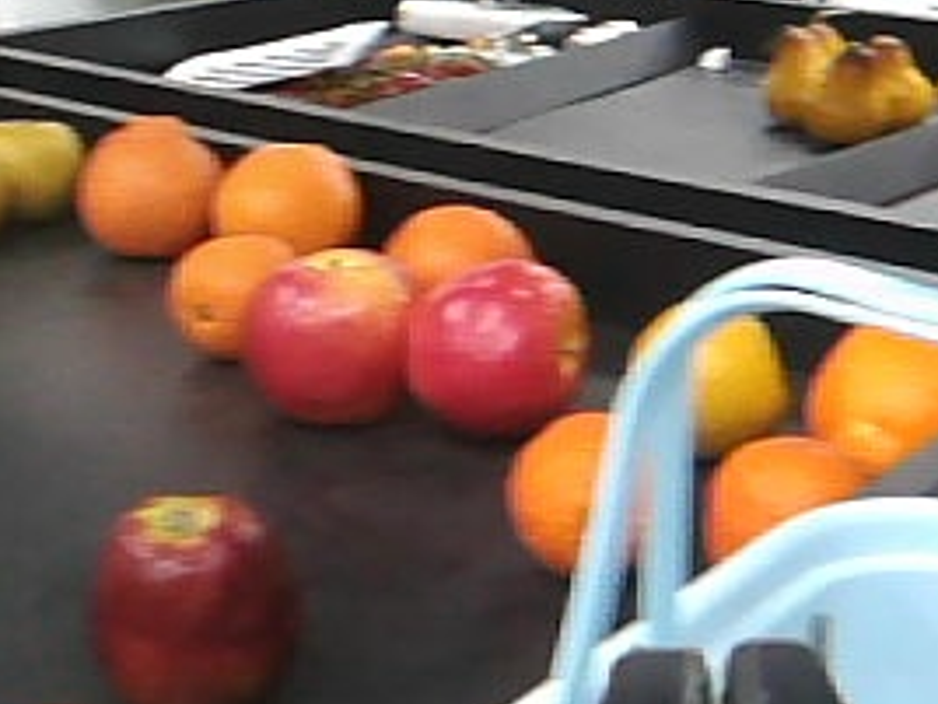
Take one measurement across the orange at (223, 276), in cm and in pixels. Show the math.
Real size ≈ 6.8 cm
Opposite edges: (189, 339), (247, 235)
Apparent size = √((247 - 189)² + (339 - 235)²) = 119 px
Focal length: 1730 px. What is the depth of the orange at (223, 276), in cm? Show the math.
Distance = focal length · real size / apparent size = 1730 · 6.8 / 119 = 98.9 cm
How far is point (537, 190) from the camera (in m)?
1.235
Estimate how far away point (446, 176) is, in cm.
116.6
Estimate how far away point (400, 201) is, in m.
1.163
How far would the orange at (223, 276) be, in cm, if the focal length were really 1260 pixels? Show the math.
Distance = focal length · real size / apparent size = 1260 · 6.8 / 119 = 72.0 cm
